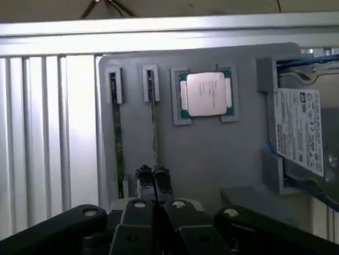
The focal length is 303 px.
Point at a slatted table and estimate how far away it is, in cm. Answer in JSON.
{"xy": [34, 124], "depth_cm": 32.2}
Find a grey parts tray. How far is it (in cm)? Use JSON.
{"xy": [219, 163], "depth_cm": 30.6}
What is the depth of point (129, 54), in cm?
31.2
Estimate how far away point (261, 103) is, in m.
0.303
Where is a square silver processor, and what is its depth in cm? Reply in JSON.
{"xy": [205, 94], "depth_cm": 29.3}
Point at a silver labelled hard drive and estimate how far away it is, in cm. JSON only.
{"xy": [316, 132], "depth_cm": 21.3}
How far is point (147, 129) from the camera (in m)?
0.309
